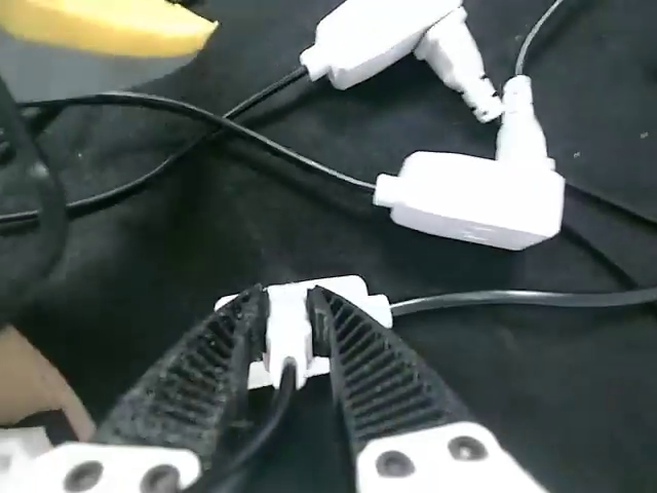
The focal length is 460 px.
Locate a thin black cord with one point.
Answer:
(513, 300)

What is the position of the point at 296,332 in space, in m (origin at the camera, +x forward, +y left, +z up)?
(0.121, 0.007, -0.024)

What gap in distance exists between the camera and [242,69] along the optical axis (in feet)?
0.593

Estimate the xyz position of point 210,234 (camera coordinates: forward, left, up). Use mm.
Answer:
(169, 41, 2)

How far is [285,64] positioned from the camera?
0.181 meters

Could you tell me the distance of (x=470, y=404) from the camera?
15.8cm

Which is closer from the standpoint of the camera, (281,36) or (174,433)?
(174,433)

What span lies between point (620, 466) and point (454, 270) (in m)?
0.083

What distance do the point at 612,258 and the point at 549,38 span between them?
0.087 m

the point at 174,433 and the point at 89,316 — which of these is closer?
the point at 174,433

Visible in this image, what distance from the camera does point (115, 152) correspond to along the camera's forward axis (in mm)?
176

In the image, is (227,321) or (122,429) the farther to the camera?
(227,321)

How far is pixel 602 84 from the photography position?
17.7 cm

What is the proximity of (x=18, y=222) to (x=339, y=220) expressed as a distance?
0.117 metres

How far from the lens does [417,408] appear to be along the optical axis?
8.8 cm

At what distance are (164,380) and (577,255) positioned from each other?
5.64 inches

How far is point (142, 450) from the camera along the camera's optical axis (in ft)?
0.248

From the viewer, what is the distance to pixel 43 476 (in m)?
0.070
